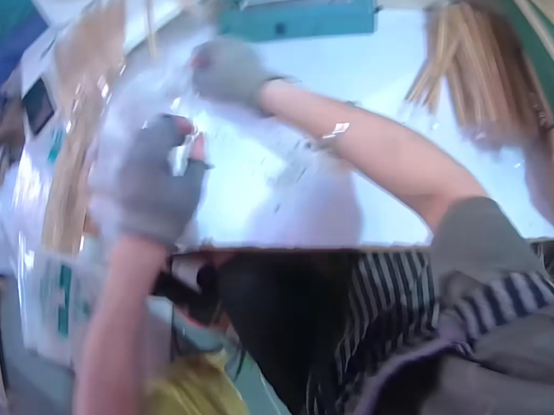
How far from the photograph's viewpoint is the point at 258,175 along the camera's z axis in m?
0.51

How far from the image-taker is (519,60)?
439 millimetres

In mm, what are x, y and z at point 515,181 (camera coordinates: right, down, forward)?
(376, -36, 419)

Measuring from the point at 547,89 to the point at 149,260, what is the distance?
0.53 metres

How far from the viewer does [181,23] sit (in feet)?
1.74

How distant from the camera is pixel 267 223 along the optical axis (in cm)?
48.2

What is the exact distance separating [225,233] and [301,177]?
143mm

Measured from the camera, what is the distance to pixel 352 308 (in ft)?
1.58

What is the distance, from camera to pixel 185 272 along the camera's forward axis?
0.72m

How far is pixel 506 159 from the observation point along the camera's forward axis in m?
0.42

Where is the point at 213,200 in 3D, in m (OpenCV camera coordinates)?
(-0.101, -0.009, 0.512)

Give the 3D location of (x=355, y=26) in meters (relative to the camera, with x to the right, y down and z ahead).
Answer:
(0.133, -0.336, 0.529)

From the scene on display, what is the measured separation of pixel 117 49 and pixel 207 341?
0.77m

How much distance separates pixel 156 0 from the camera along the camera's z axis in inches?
20.76

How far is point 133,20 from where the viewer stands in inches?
20.59

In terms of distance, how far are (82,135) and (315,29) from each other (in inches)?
18.50

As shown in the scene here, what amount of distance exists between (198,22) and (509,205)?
64.7 cm

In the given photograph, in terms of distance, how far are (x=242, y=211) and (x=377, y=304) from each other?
245mm
